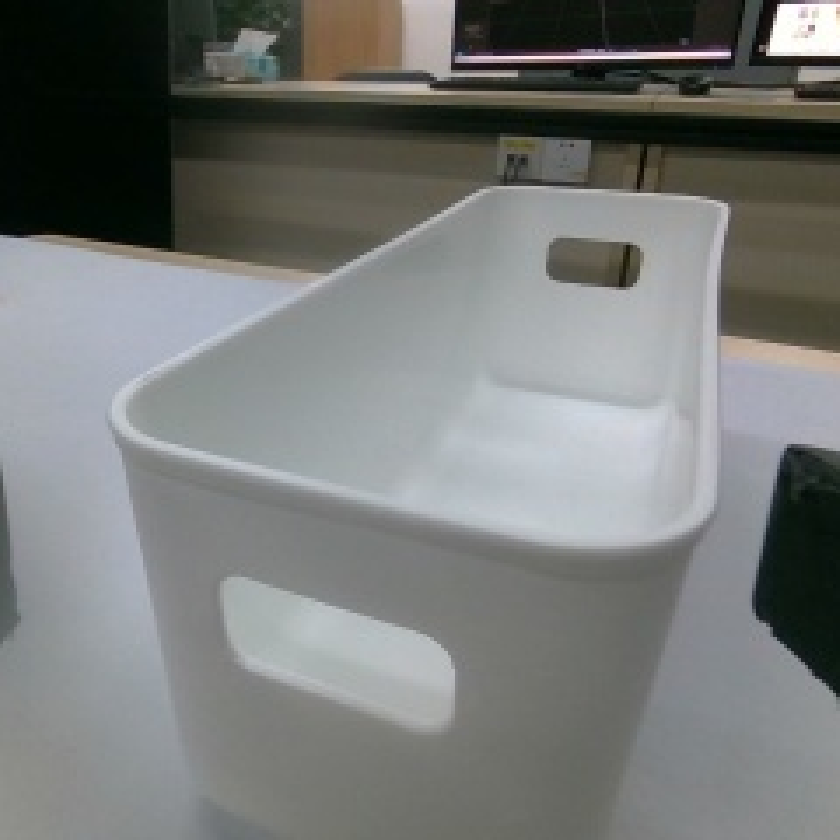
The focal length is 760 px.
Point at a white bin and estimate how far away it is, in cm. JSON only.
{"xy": [484, 474], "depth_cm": 30.2}
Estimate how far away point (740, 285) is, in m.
1.381
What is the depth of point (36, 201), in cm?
165.9
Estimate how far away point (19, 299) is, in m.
0.511
